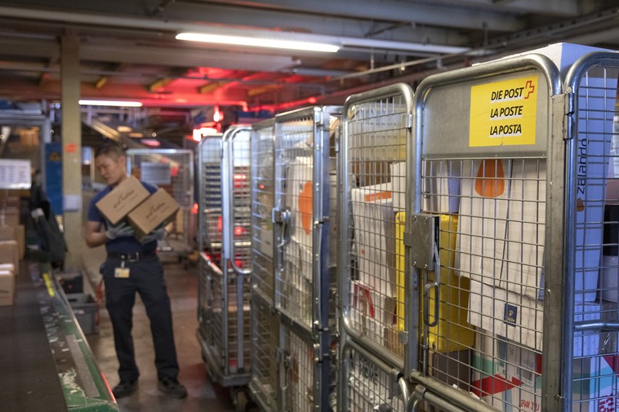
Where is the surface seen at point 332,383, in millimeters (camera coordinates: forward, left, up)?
(3074, -117, -887)

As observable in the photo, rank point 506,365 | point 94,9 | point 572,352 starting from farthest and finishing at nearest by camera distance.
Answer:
point 94,9
point 506,365
point 572,352

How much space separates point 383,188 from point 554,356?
102 cm

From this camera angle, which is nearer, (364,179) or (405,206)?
(405,206)

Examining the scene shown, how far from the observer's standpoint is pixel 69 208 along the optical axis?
8234mm

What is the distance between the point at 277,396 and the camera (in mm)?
3618

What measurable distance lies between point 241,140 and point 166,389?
6.71ft

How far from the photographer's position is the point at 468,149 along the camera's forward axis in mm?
1762

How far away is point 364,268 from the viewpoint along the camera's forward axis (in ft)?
8.11

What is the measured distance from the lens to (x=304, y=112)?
2.94m

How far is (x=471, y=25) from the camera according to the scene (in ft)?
23.2

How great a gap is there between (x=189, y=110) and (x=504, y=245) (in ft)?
53.3

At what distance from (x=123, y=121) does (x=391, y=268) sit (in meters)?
17.9

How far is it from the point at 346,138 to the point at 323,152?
0.29 metres

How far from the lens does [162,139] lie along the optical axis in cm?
2006

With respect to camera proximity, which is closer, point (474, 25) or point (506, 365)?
point (506, 365)

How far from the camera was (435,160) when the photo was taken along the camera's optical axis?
1921 mm

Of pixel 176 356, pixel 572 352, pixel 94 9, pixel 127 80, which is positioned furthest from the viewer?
pixel 127 80

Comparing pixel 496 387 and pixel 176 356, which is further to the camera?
pixel 176 356

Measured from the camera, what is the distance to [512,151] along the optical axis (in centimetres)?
159

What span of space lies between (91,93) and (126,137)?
5.53m

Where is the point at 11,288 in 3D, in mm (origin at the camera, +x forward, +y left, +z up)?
(4395, 2125, -588)

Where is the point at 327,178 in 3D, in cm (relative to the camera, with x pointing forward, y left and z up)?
(284, -8, 13)
